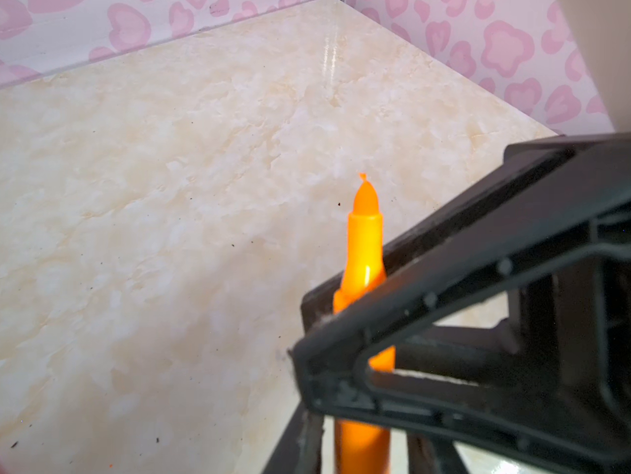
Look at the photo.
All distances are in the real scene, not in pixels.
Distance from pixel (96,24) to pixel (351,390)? About 583 millimeters
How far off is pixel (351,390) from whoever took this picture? About 79 millimeters
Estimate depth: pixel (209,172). About 378 millimeters
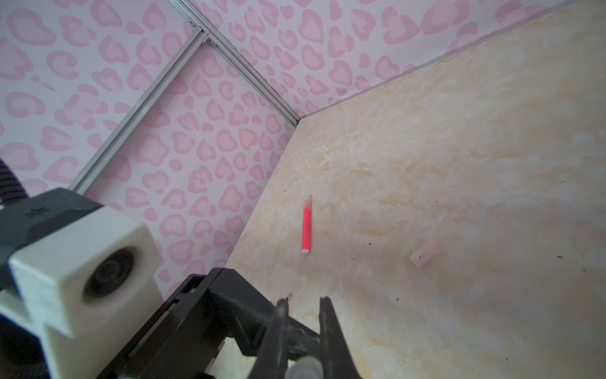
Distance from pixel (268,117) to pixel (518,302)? About 780 millimeters
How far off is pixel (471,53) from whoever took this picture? About 367 millimeters
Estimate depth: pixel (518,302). About 188 millimeters
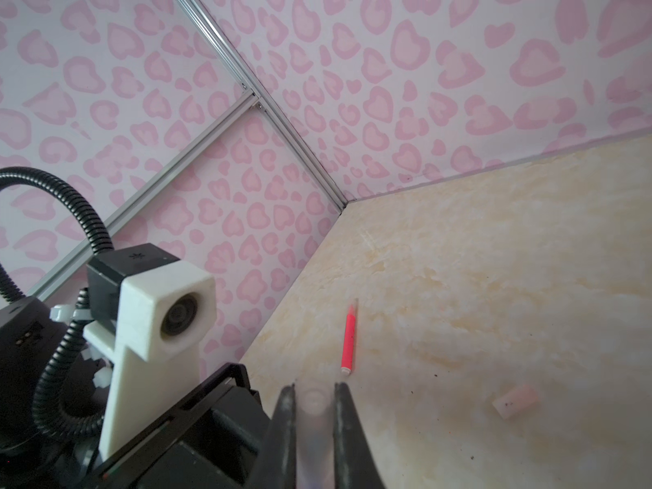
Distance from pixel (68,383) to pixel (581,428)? About 360 millimeters
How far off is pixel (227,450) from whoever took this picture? About 133 millimeters
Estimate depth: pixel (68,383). About 138 millimeters
